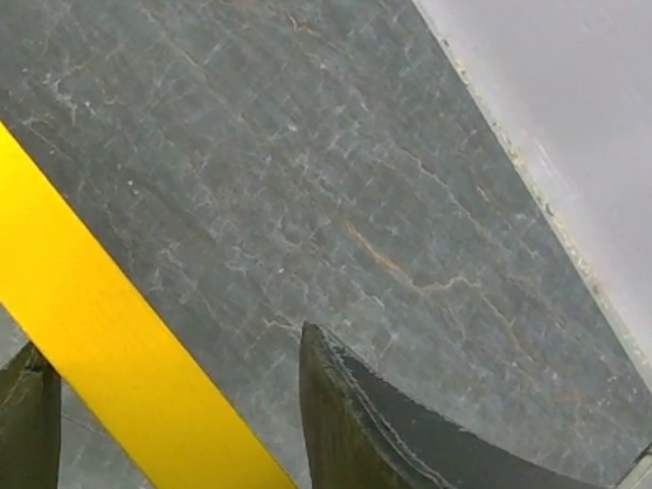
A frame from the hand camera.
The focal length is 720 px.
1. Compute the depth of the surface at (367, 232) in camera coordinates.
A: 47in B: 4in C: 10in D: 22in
D
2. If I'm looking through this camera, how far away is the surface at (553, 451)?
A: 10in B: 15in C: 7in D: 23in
D
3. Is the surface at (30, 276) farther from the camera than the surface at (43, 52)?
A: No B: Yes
A
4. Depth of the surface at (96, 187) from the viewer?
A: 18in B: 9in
A
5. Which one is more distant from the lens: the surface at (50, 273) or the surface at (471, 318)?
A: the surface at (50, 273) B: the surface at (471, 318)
B
